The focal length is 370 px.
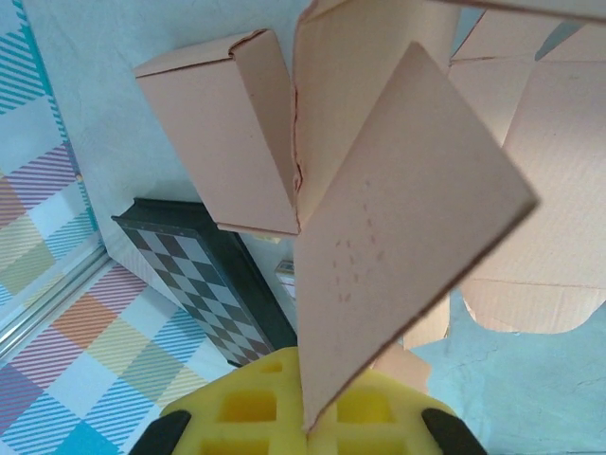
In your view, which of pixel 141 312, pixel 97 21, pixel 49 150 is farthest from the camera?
pixel 141 312

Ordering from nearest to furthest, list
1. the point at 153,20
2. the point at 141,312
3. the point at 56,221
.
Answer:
the point at 153,20, the point at 56,221, the point at 141,312

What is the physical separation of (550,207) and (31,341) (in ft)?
2.809

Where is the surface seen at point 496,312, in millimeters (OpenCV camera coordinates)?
(140, 59, 261)

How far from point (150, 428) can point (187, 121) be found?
25.0 cm

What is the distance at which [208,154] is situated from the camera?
0.287m

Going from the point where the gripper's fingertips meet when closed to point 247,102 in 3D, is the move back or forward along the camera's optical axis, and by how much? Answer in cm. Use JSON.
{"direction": "forward", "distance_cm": 14.1}

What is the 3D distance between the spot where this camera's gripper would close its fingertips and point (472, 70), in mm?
172

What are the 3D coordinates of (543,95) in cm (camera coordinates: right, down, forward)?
(12.0, -6.5, 18.0)

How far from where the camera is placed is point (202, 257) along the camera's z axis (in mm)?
431

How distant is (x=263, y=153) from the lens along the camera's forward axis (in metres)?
0.257

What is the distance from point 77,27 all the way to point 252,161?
22.4 cm

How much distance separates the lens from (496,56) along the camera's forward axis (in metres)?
0.180

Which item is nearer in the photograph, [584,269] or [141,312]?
[584,269]

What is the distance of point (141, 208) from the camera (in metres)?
0.489

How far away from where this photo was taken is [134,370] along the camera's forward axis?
73.2 cm

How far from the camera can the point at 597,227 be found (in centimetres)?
20.3

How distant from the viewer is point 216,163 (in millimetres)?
291

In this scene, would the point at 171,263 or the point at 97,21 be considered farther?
the point at 171,263

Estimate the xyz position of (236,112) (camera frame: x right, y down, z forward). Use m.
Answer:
(-0.041, -0.076, 0.244)

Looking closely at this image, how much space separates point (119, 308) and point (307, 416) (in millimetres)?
829

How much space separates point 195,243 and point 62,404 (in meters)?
0.508

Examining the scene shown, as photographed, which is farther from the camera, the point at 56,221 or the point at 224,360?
the point at 224,360

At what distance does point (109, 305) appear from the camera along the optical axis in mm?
781

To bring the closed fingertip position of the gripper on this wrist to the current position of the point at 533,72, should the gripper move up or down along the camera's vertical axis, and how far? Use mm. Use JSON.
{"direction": "up", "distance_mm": 110}

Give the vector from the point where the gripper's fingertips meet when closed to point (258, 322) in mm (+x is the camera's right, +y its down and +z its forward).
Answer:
(-54, 86, 389)

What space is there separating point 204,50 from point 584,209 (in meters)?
0.240
